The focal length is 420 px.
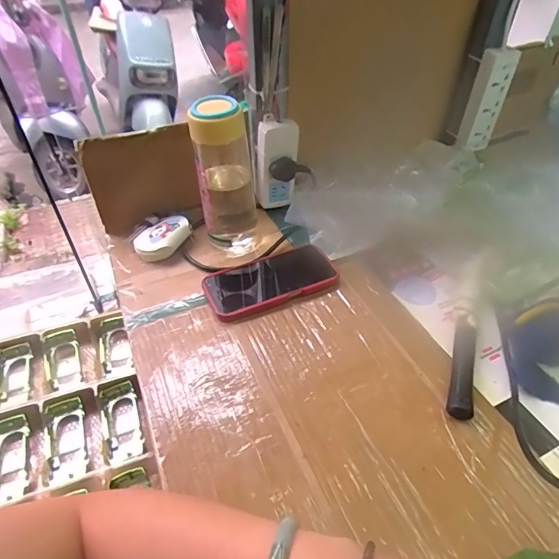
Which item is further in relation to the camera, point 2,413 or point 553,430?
point 2,413

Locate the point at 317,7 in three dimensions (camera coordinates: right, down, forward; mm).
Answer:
(49, -345, 537)

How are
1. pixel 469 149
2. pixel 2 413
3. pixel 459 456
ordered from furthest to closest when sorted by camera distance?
pixel 469 149 > pixel 2 413 > pixel 459 456

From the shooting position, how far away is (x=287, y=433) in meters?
0.40

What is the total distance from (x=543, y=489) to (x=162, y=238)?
499 millimetres

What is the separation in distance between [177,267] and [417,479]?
1.246 ft

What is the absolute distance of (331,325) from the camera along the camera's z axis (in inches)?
19.69

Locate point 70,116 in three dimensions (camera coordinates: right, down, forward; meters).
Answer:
(-1.252, -0.975, 2.526)

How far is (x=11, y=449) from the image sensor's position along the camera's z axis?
0.64m

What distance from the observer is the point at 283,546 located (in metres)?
0.28

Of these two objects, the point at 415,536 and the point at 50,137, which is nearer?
the point at 415,536

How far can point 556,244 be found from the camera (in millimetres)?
548

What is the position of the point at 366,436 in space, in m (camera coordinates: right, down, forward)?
(0.083, 0.150, 0.403)

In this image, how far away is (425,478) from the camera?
0.38 m

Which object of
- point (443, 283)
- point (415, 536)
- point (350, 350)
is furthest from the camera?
point (443, 283)

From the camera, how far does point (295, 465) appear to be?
380 millimetres

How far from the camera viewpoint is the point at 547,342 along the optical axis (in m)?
0.47

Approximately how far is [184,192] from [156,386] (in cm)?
41.9

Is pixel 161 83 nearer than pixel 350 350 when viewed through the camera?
No

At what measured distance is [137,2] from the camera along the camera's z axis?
2.23m

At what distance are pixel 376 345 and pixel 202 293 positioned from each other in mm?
221

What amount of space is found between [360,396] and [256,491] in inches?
5.46

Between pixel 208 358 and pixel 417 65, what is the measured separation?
0.57 meters
